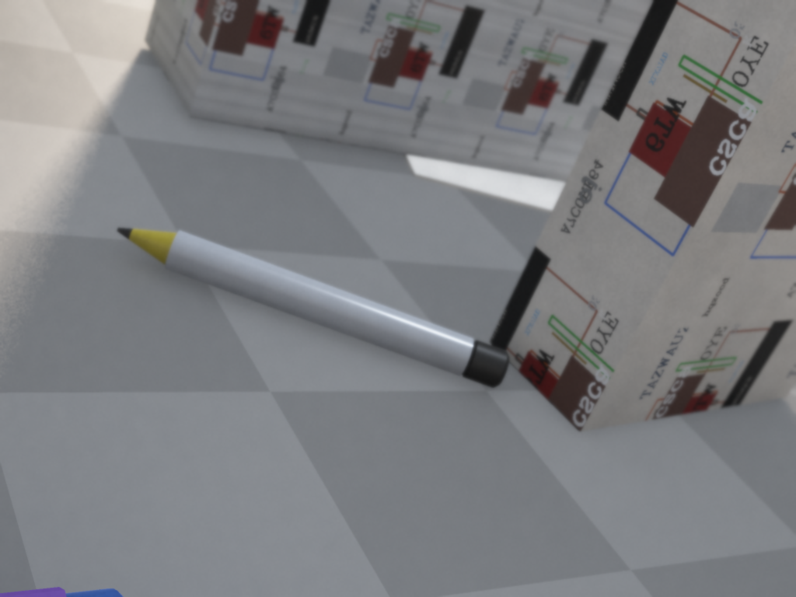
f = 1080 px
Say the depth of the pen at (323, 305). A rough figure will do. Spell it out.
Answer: Twenty-five centimetres
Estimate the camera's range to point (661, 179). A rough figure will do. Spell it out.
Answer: Twenty-three centimetres
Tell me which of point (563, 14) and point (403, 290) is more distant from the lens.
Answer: Point (563, 14)
